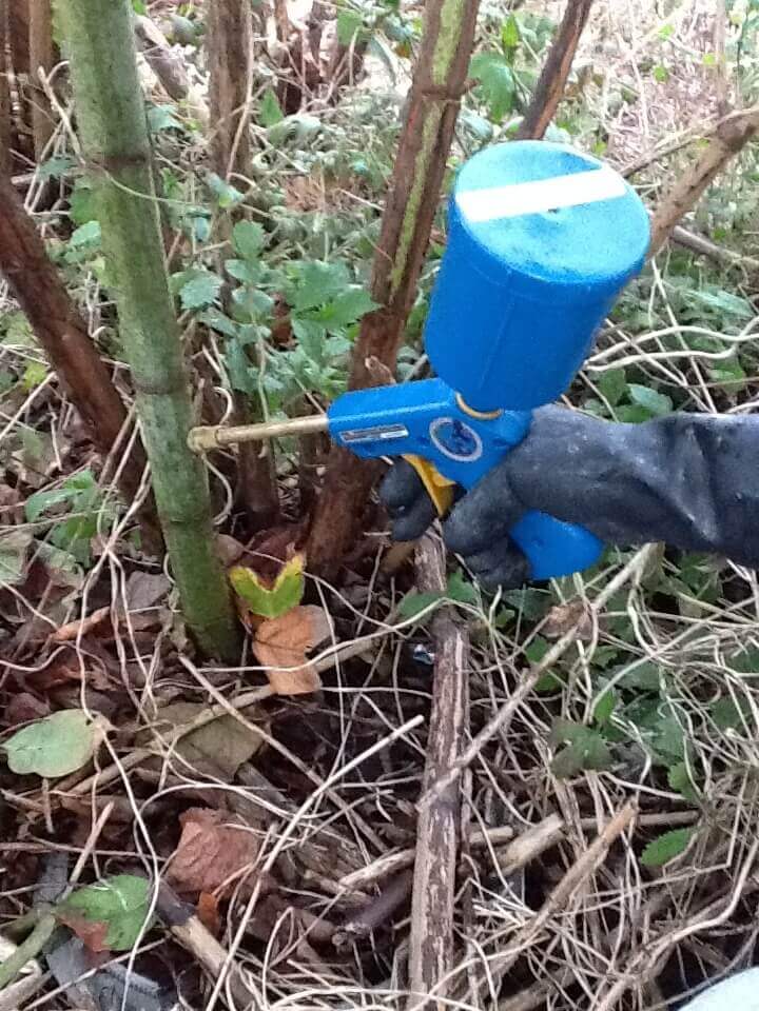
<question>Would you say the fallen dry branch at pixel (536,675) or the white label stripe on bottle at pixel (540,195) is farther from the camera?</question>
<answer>The fallen dry branch.</answer>
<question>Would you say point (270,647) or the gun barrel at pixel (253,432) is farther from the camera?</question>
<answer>Point (270,647).</answer>
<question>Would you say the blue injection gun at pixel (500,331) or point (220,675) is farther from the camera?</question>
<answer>Point (220,675).</answer>
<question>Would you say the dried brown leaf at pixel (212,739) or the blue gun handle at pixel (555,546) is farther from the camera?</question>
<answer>The dried brown leaf.</answer>
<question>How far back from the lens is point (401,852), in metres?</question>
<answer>0.997 m.</answer>
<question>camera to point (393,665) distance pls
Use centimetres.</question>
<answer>110.6 cm.</answer>
